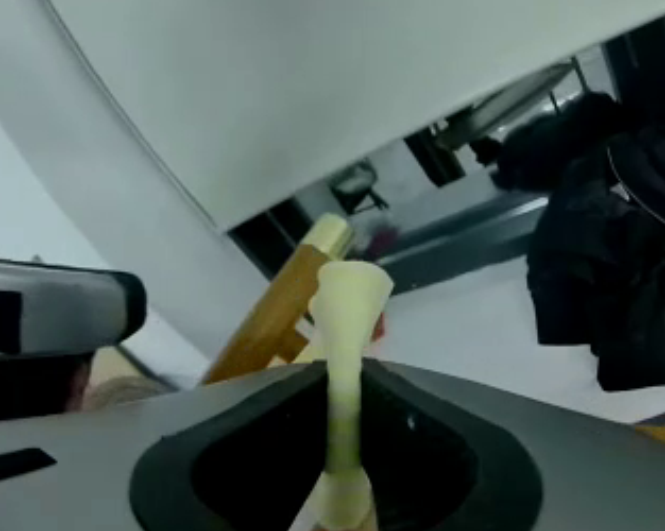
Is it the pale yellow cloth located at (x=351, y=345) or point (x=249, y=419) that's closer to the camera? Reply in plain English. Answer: That's point (x=249, y=419).
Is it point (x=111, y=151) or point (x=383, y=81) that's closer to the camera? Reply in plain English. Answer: That's point (x=383, y=81).
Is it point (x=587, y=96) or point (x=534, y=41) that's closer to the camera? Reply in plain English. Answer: That's point (x=534, y=41).
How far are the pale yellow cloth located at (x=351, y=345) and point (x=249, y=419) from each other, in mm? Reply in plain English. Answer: 50 millimetres or so.
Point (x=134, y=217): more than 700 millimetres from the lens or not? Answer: No
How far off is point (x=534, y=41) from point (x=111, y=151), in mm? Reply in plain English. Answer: roughly 702 millimetres
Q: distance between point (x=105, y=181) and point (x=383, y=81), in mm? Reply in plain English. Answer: 501 millimetres or so.
